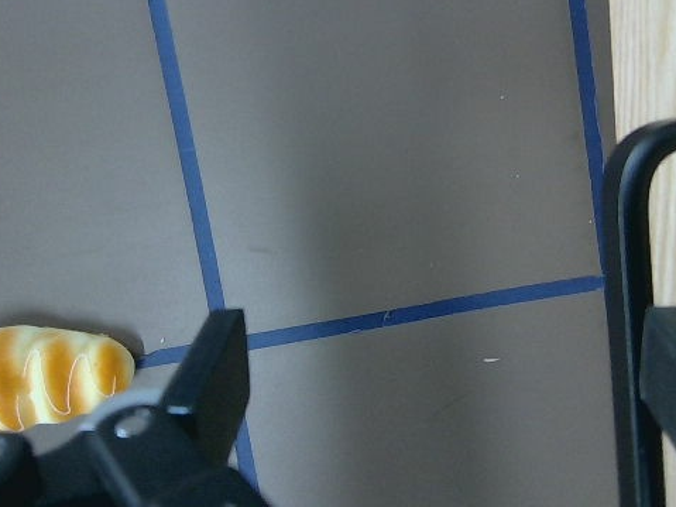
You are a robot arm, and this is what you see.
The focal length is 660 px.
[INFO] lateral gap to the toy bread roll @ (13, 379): left 226 millimeters
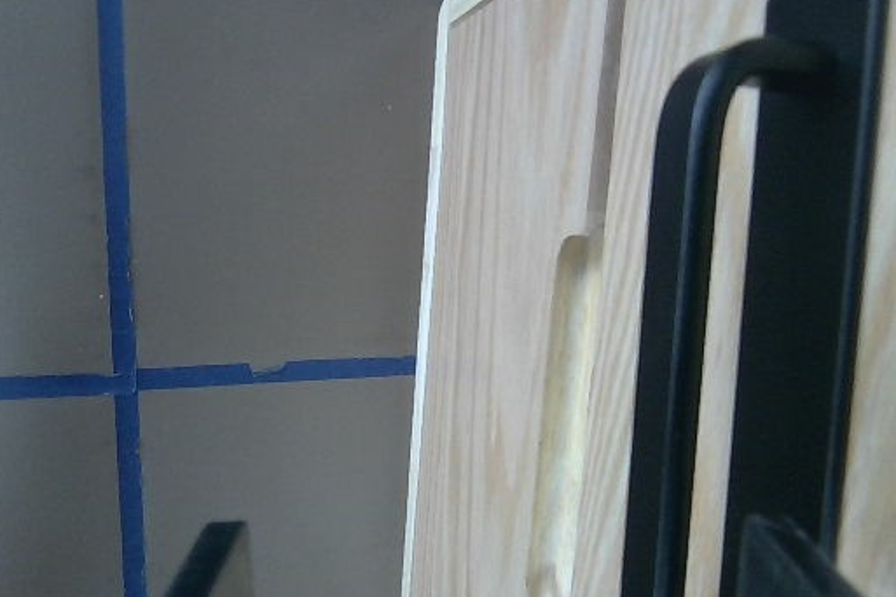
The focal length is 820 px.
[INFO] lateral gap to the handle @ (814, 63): right 60 millimeters
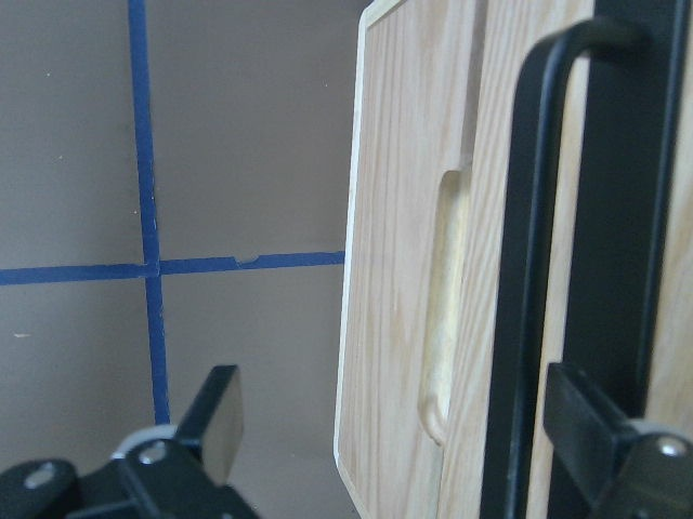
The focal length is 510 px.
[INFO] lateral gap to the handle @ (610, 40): right 53 millimeters
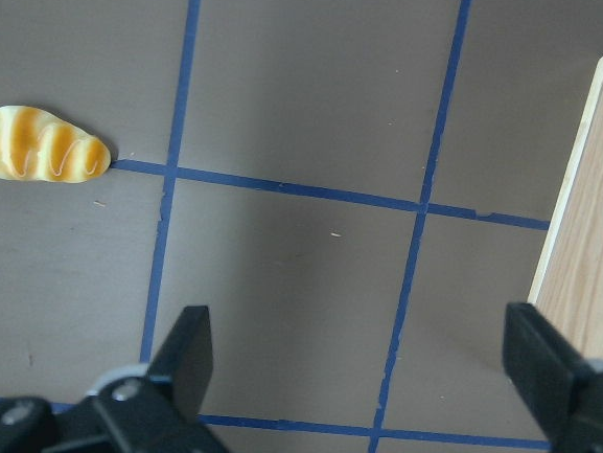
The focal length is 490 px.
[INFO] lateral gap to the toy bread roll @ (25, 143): left 256 millimeters
